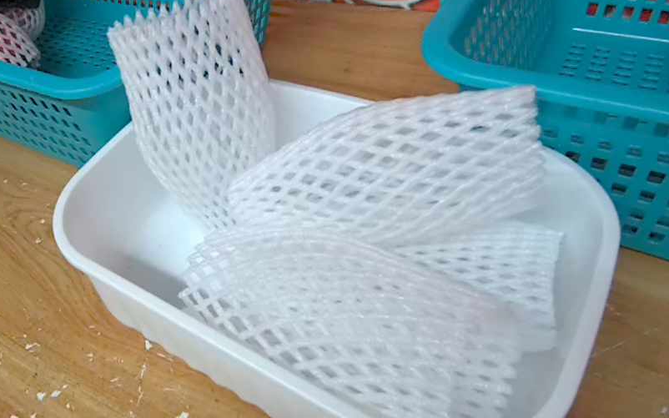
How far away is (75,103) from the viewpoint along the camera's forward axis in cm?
31.0

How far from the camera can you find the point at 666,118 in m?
0.252

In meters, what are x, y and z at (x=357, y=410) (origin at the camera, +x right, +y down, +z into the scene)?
(0.006, 0.066, 0.208)

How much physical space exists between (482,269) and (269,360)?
10.5 centimetres

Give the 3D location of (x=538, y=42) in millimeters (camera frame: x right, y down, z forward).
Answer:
(133, -109, 439)

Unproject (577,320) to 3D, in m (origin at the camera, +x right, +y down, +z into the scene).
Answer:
(0.084, 0.038, 0.238)

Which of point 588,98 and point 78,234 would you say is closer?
point 588,98

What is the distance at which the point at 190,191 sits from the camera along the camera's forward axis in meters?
0.307

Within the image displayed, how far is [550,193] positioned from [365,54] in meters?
0.244

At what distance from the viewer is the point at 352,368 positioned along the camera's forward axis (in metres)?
0.229

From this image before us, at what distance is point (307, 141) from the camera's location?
27.5 centimetres

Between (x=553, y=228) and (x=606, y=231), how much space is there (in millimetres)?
27

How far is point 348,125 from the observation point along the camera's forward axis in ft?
0.879

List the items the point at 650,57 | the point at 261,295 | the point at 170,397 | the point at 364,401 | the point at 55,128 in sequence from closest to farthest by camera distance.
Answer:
the point at 364,401 < the point at 261,295 < the point at 170,397 < the point at 55,128 < the point at 650,57

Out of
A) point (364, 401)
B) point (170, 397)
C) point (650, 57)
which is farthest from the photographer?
point (650, 57)

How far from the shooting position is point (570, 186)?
287 mm

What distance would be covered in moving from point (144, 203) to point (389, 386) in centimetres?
19.6

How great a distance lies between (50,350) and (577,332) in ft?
0.827

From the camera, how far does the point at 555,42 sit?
0.470m

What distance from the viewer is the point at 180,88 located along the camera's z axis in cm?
27.6

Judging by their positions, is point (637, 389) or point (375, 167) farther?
point (637, 389)

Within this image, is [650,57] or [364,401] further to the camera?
[650,57]

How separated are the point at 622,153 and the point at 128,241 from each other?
255 mm
